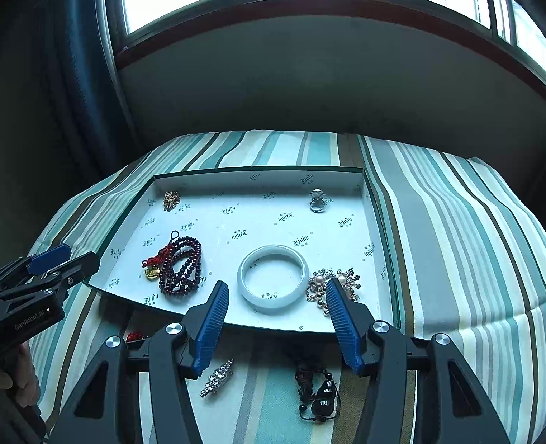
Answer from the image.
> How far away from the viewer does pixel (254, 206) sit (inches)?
approx. 11.4in
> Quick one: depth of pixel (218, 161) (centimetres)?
approx. 40.5cm
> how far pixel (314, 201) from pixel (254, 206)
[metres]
approx. 0.078m
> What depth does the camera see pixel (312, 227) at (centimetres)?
approx. 25.4cm
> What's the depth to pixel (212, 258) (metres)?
approx. 0.238m
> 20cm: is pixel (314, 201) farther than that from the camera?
yes
